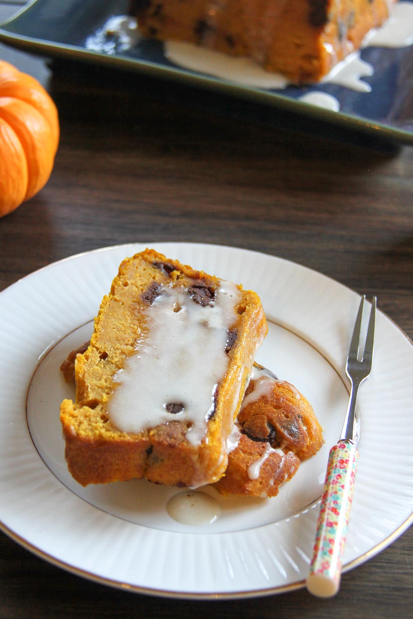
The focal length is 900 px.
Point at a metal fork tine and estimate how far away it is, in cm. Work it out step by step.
Position in the image: (370, 334)
Opposite edges: (366, 363), (374, 296)
Span in pixels = √((374 - 366)² + (363 - 296)²) = 67 px
True span ≈ 3.2 cm
Depth = focal length × true span / span in pixels = 900 × 3.2 / 67 = 43.0 cm
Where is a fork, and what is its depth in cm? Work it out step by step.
Position in the image: (340, 473)
Opposite edges: (321, 595), (375, 298)
Span in pixels = √((375 - 321)² + (595 - 298)²) = 302 px
True span ≈ 11.5 cm
Depth = focal length × true span / span in pixels = 900 × 11.5 / 302 = 34.3 cm
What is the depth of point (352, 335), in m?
0.441
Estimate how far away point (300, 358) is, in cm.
43.4
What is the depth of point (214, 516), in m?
0.358
